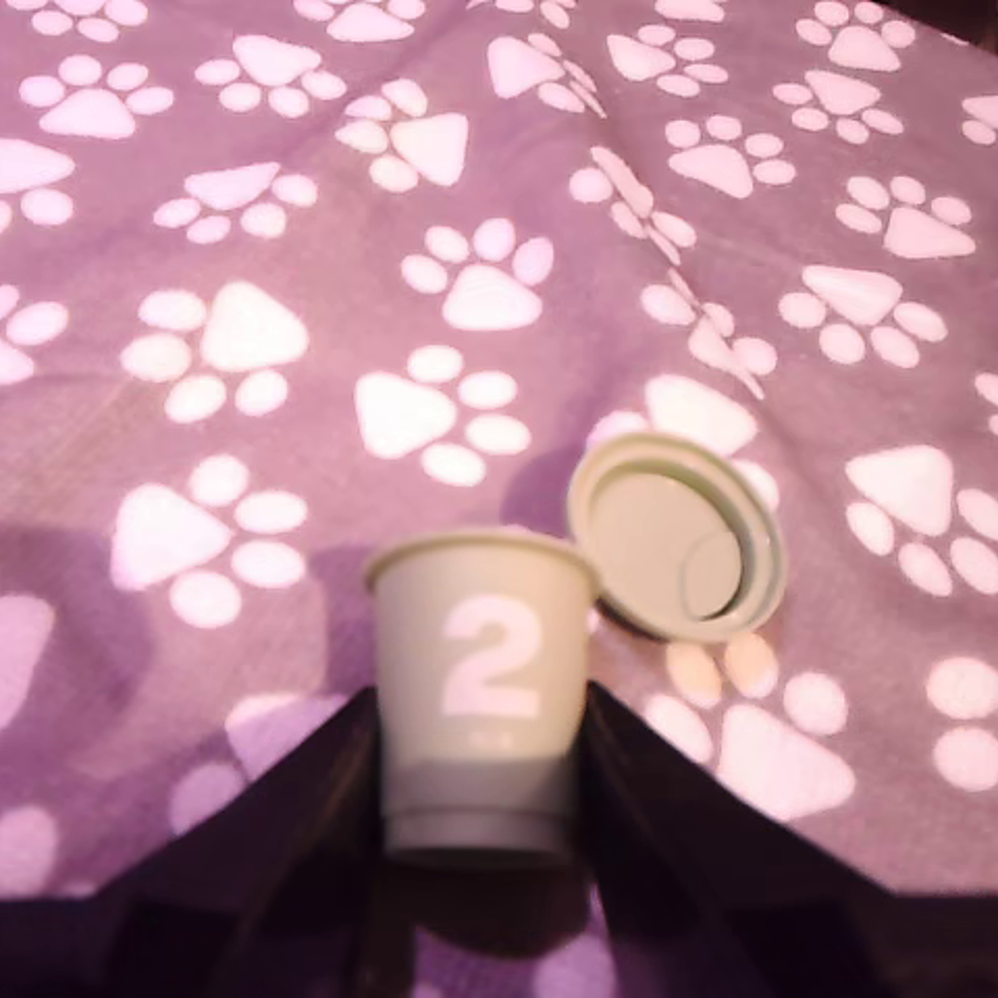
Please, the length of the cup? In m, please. 0.040 m
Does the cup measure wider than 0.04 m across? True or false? False
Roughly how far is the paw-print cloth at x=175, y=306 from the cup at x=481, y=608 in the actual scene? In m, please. 0.100 m
